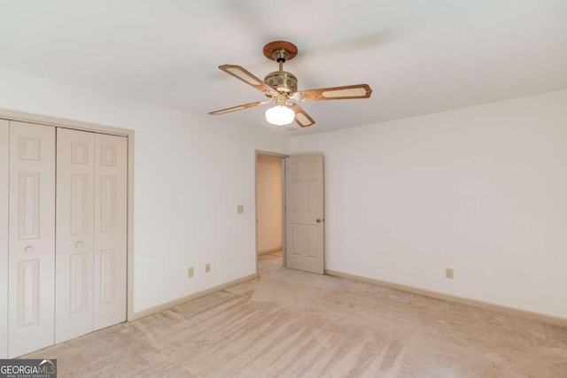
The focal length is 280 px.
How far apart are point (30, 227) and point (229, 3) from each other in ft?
8.04

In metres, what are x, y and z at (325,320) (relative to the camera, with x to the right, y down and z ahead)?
(0.44, 1.37, 2.94)

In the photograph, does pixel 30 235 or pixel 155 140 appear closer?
pixel 30 235

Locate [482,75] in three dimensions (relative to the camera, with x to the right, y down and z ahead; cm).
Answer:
(171, -98, 243)

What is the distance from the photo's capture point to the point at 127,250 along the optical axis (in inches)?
118

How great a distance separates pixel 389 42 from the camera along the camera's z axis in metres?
1.89

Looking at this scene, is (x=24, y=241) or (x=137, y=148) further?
(x=137, y=148)

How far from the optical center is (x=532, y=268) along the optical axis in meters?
3.00

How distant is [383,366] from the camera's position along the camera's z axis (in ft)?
7.21

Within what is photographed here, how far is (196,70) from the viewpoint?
2295 millimetres

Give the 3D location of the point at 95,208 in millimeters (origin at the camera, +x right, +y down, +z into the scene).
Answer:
(-1841, 191, 2768)

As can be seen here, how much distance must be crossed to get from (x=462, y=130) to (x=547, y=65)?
3.93 ft

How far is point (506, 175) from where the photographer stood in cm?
314

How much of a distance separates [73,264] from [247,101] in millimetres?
2296

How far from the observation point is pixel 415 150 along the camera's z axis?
149 inches

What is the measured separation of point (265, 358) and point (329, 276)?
7.85 feet

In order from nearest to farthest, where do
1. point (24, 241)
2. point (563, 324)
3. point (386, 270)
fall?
point (24, 241) → point (563, 324) → point (386, 270)

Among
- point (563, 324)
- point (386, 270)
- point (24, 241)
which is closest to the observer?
point (24, 241)

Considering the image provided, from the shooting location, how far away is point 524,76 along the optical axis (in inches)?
97.0

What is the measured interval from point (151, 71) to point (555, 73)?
3.37 metres

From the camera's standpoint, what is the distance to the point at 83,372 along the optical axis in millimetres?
2121

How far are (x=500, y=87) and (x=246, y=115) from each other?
271 cm
